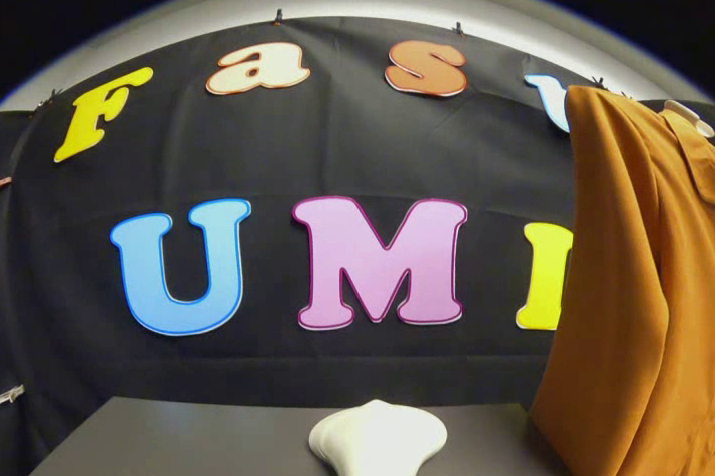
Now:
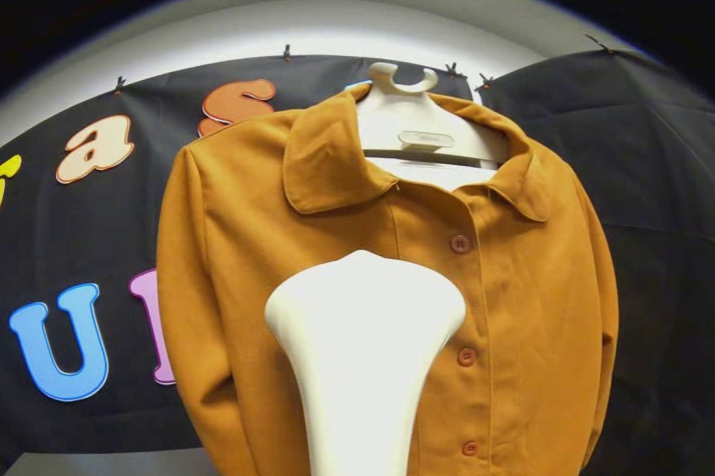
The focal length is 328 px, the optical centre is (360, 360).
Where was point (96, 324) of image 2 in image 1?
[238, 246]
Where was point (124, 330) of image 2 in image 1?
[274, 259]
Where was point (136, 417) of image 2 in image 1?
[262, 364]
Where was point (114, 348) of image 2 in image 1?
[255, 278]
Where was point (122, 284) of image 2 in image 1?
[284, 206]
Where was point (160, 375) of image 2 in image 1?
[309, 318]
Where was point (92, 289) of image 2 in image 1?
[242, 206]
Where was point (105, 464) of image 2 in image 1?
[297, 422]
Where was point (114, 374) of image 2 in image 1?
[247, 309]
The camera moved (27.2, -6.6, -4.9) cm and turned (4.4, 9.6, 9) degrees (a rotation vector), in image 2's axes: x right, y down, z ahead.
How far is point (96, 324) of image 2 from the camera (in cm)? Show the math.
Match in image 1: (238, 246)
Lens distortion: too large to triangulate
Depth by eye ≈ 60.5 cm
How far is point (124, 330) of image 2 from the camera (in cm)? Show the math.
Match in image 1: (274, 259)
Lens distortion: too large to triangulate
Depth by eye ≈ 64.1 cm
